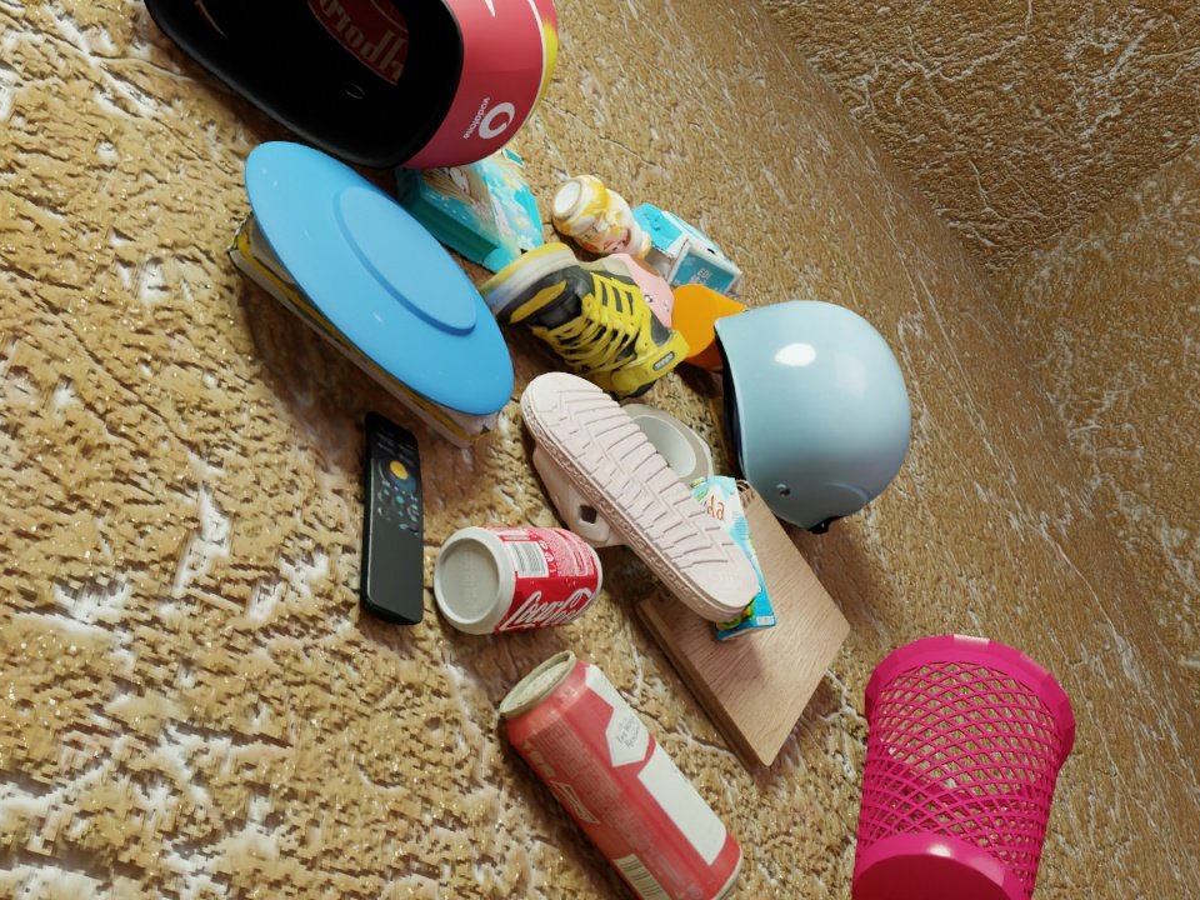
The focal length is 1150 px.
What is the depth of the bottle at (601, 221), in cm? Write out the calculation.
Edge pixels: (557, 190), (645, 255)
Real span across the view ≈ 10.9 cm
Span in the image = sqrt((645 - 557)^2 + (255 - 190)^2) = 109 px
Depth = focal length * real span / span in the image = 1150 * 10.9 / 109 = 115.0 cm
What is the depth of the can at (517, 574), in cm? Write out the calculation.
Edge pixels: (433, 581), (602, 581)
Real span across the view ≈ 10.5 cm
Span in the image = 602 - 433 = 169 px
Depth = focal length * real span / span in the image = 1150 * 10.5 / 169 = 71.4 cm
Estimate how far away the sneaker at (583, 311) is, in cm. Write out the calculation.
Edge pixels: (515, 259), (675, 367)
Real span across the view ≈ 15.9 cm
Span in the image = sqrt((675 - 515)^2 + (367 - 259)^2) = 193 px
Depth = focal length * real span / span in the image = 1150 * 15.9 / 193 = 94.7 cm
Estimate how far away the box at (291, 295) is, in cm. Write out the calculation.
Edge pixels: (232, 238), (484, 433)
Real span across the view ≈ 21.3 cm
Span in the image = sqrt((484 - 232)^2 + (433 - 238)^2) = 319 px
Depth = focal length * real span / span in the image = 1150 * 21.3 / 319 = 76.8 cm
